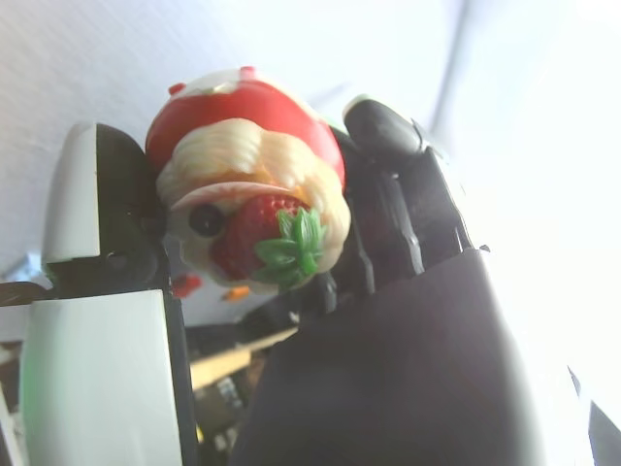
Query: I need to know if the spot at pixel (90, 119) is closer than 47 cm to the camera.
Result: yes
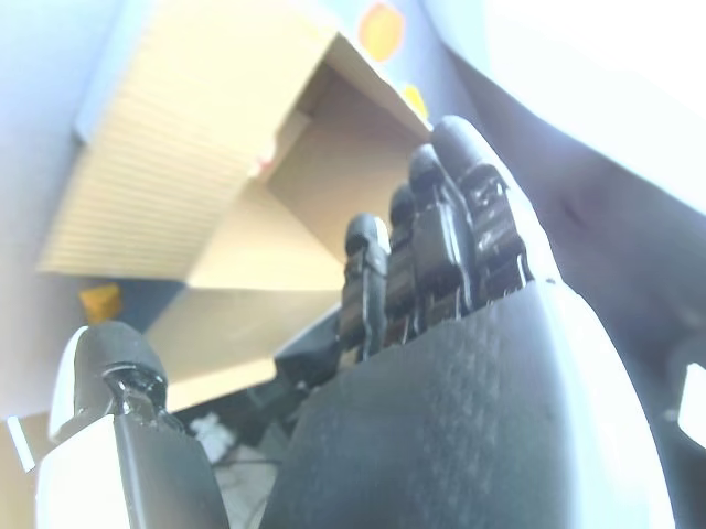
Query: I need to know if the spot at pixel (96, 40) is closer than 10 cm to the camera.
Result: no
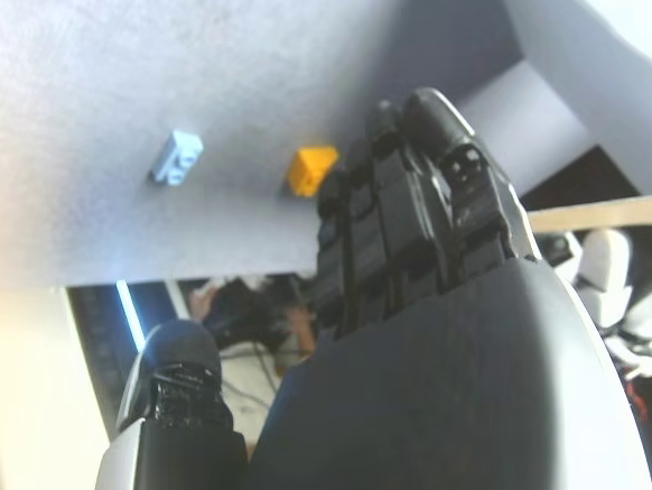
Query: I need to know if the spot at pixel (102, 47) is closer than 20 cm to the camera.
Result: yes
